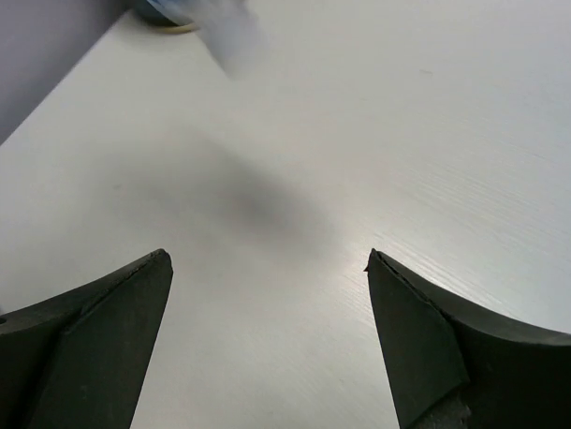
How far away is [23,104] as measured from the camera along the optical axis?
594mm

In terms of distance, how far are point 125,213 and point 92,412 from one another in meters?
0.40

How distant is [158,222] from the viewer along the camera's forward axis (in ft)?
1.44

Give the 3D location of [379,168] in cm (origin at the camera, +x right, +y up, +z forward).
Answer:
(10.1, 5.0, 39.6)

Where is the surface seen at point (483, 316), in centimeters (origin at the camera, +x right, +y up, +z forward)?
(4.5, -2.3, 8.2)

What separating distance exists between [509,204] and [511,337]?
334 millimetres

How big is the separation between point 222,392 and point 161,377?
0.224ft

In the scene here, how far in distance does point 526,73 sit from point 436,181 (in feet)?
0.53

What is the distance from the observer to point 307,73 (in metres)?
0.47

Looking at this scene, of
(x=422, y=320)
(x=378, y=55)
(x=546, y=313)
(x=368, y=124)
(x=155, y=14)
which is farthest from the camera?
(x=155, y=14)

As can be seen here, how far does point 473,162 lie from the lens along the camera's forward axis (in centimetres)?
37.2

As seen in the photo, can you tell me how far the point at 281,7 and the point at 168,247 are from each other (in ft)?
1.23

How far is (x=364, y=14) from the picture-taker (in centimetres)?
48.3

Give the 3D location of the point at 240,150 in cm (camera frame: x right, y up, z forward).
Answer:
(-5.6, 7.8, 45.0)

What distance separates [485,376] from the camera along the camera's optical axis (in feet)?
0.20

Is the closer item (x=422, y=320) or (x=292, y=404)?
(x=422, y=320)

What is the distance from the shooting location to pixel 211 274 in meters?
0.40

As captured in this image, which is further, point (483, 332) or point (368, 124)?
point (368, 124)

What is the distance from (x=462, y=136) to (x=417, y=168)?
0.06 m

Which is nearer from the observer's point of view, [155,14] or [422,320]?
[422,320]

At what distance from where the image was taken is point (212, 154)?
1.506ft

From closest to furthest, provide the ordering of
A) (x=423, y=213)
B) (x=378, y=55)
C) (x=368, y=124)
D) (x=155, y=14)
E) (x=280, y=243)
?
(x=423, y=213) < (x=280, y=243) < (x=368, y=124) < (x=378, y=55) < (x=155, y=14)

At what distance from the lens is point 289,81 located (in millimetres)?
471
